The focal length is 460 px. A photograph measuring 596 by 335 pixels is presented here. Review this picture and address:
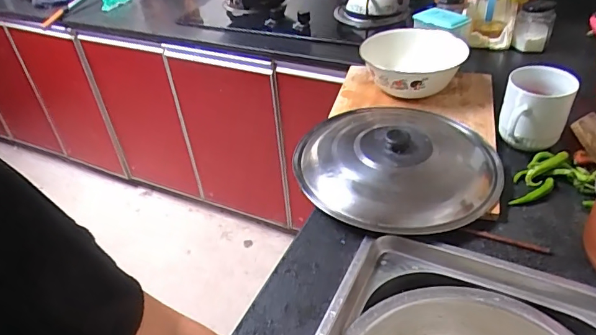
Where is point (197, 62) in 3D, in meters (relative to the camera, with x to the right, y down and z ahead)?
(-0.301, -0.314, 1.377)

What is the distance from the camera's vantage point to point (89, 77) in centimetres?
161.3

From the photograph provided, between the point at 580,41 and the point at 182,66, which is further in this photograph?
the point at 182,66

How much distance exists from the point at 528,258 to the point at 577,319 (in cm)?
9.4

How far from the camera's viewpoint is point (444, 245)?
0.666 m

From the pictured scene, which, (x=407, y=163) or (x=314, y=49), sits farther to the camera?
(x=314, y=49)

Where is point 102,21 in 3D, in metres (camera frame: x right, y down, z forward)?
(-0.604, -0.451, 1.425)

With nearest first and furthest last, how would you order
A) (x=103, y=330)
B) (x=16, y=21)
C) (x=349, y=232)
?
(x=103, y=330) < (x=349, y=232) < (x=16, y=21)

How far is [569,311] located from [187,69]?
1.185m

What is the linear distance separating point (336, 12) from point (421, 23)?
315mm

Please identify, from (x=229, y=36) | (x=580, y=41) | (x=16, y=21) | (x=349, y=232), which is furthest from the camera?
(x=16, y=21)

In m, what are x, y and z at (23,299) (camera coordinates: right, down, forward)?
(-0.146, 0.070, 0.245)

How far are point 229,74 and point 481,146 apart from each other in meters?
0.800

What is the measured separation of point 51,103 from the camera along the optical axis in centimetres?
177.9

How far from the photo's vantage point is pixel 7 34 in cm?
166.7

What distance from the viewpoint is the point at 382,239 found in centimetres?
68.1

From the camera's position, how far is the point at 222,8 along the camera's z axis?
1.478m

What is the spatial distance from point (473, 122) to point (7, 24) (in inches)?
63.44

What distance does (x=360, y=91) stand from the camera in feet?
3.222

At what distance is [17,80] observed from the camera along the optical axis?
175.8 centimetres

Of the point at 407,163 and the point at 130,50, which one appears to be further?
the point at 130,50

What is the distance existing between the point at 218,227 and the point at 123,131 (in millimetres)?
503

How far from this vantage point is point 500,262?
63.9 cm
